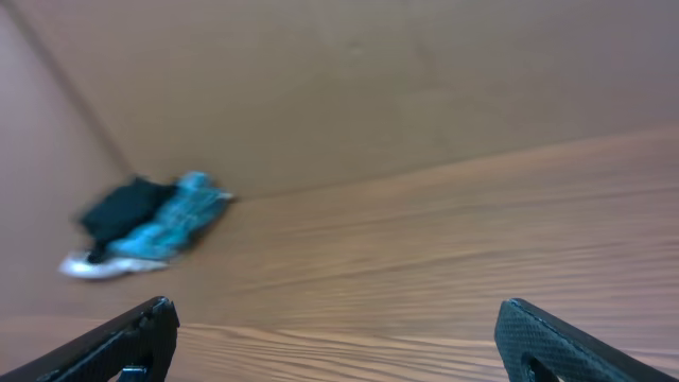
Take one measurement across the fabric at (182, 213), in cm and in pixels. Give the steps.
Real size ≈ 22.9 cm
Edge pixels: (135, 257), (211, 187)
Apparent size = sqrt((211 - 135)^2 + (257 - 187)^2) = 103 px
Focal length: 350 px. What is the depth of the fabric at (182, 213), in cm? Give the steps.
Depth = focal length * real size / apparent size = 350 * 22.9 / 103 = 77.8 cm
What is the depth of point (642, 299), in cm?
26.9
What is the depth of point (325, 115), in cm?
65.3
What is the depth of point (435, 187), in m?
0.556
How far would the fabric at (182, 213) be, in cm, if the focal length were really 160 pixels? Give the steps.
Depth = focal length * real size / apparent size = 160 * 22.9 / 103 = 35.6 cm
